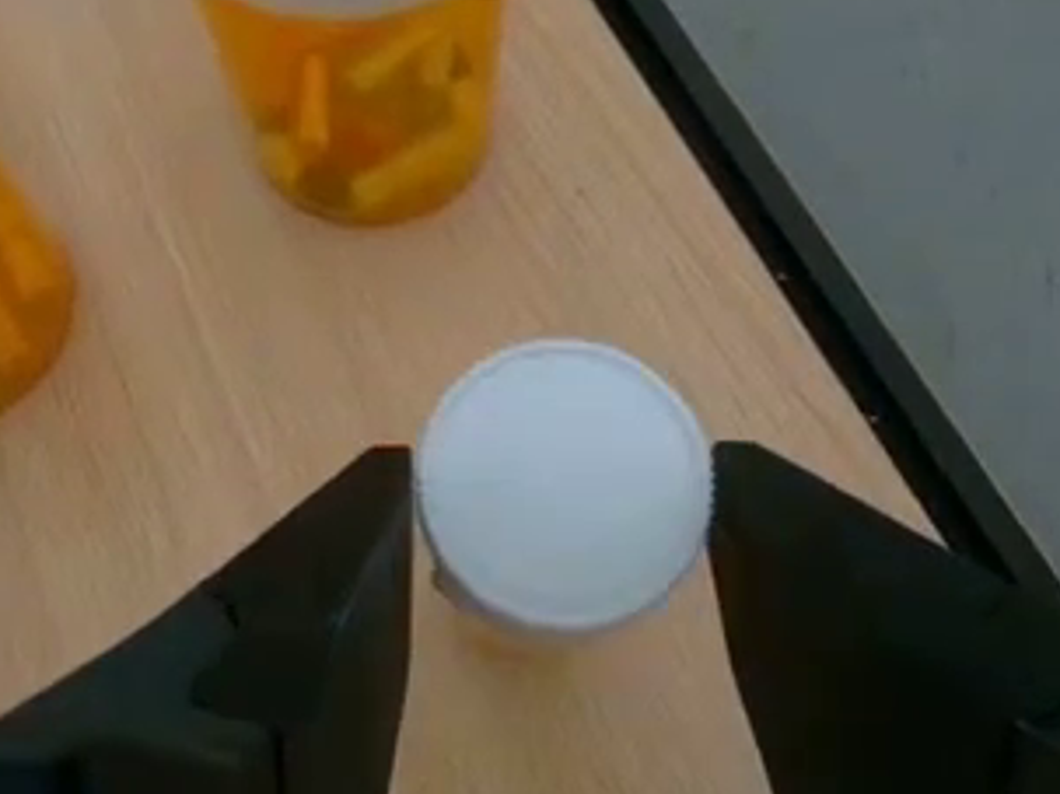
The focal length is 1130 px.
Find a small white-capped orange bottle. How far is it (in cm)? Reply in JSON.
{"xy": [557, 487], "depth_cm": 9.5}
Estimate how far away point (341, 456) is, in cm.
16.1
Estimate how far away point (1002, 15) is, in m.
1.227
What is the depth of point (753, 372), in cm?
16.5
